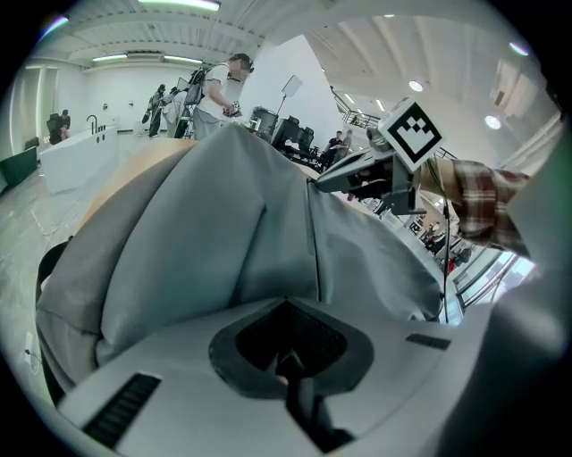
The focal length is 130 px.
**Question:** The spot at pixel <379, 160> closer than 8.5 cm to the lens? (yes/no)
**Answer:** no

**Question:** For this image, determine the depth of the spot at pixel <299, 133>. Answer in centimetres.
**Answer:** 320 cm

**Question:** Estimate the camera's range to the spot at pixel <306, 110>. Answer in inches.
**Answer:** 125 in

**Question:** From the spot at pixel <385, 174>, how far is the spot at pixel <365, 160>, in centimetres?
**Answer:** 4 cm

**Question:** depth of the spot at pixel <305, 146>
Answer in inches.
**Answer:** 146 in

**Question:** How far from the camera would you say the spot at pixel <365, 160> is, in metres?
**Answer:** 0.17 m

